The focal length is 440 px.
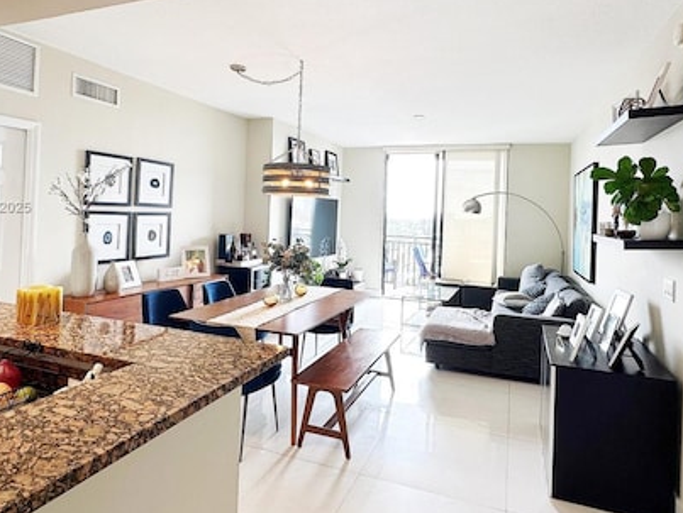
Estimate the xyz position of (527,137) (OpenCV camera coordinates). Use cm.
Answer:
(271, -175, 616)

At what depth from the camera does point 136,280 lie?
163 inches

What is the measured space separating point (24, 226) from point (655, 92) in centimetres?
429

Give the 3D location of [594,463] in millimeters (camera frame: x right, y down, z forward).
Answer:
(1308, 1046, 2371)

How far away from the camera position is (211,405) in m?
1.26

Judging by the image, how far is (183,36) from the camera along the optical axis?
117 inches

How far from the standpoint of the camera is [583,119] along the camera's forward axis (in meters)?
4.83

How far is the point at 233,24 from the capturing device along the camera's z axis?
270 cm

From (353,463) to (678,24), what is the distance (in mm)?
3022

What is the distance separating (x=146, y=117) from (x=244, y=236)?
1843 mm

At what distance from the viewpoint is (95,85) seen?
3732mm

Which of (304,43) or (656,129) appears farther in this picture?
(304,43)

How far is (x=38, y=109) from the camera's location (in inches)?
132

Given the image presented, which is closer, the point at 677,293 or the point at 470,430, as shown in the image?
the point at 677,293

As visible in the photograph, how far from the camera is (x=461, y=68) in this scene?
3.35 metres

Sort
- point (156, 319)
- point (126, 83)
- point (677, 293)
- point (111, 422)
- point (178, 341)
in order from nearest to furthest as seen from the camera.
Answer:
point (111, 422) → point (178, 341) → point (677, 293) → point (156, 319) → point (126, 83)

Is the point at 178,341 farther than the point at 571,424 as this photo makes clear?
No

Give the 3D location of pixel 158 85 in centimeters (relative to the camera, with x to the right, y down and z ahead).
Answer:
(-182, -173, 428)

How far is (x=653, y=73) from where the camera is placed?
2.61m

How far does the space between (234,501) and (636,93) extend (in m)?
3.39

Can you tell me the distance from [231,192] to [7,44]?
2737 millimetres

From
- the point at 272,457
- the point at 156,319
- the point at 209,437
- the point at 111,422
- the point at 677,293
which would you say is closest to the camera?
the point at 111,422

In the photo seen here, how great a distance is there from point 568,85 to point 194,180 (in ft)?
12.9
